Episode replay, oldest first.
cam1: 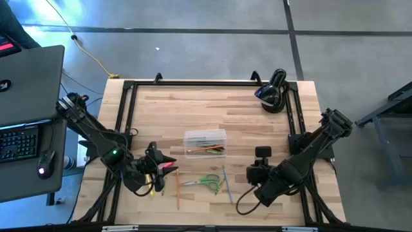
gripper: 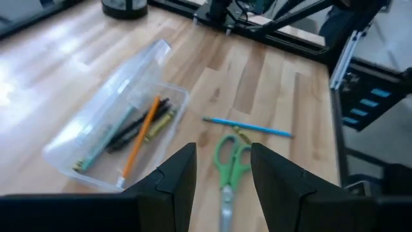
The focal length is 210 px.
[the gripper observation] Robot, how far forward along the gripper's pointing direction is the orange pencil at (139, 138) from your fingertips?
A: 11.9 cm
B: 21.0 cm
B
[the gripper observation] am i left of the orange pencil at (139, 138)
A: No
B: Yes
A
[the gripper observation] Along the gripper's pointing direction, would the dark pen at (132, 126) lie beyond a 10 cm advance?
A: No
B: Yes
B
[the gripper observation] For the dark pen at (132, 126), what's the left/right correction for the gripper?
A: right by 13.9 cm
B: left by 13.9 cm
B
